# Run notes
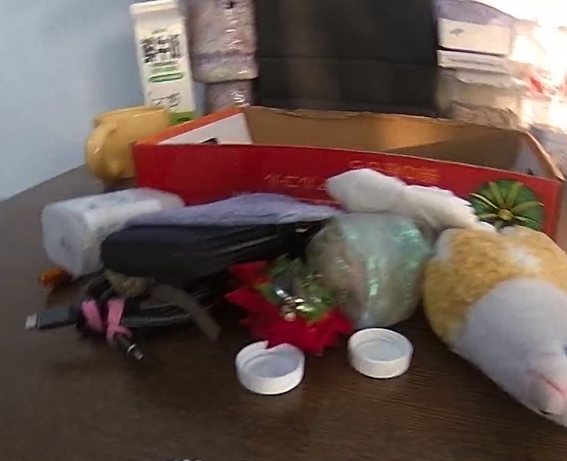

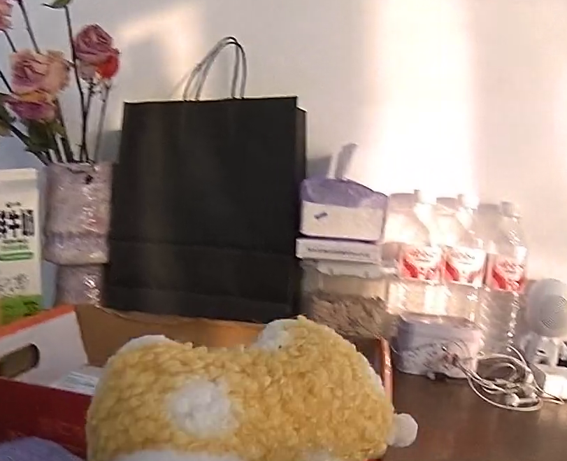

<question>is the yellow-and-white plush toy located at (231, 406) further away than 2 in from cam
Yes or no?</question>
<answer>Yes</answer>
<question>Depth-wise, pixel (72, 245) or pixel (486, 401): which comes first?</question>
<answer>Pixel (486, 401)</answer>
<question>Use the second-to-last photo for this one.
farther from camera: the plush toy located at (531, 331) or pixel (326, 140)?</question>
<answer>Pixel (326, 140)</answer>
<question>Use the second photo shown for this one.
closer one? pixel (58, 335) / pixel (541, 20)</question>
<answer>Pixel (58, 335)</answer>
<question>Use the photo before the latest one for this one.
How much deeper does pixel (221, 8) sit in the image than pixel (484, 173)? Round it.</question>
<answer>16 in</answer>
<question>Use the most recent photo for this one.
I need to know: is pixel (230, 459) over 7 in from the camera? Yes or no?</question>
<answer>No</answer>
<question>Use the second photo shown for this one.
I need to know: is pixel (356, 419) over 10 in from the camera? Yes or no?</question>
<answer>No</answer>
